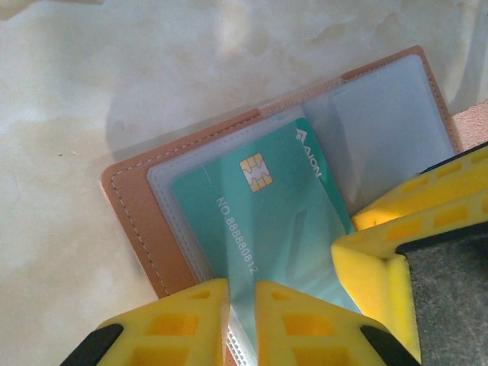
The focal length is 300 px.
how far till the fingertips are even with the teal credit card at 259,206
1.7 centimeters

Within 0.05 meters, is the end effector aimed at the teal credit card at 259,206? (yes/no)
yes

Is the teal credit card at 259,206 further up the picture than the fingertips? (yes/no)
yes

